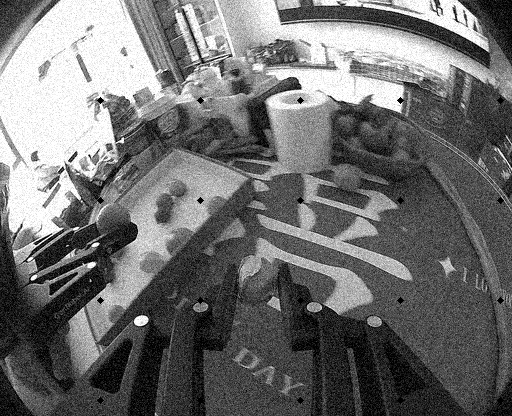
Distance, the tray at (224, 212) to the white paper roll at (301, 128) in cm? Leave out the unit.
13.3
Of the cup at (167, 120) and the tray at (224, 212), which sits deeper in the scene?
cup
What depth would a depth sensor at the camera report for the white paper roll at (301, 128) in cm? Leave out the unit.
21.1
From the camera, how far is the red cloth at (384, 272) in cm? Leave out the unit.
16.0
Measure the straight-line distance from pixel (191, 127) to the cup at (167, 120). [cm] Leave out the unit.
5.4
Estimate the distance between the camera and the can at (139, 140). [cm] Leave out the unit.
30.0
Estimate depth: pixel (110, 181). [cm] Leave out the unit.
43.1
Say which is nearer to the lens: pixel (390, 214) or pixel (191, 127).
pixel (390, 214)
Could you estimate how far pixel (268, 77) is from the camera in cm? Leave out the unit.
30.2
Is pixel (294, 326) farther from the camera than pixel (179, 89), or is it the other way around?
pixel (179, 89)
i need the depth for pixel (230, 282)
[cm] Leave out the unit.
10.2
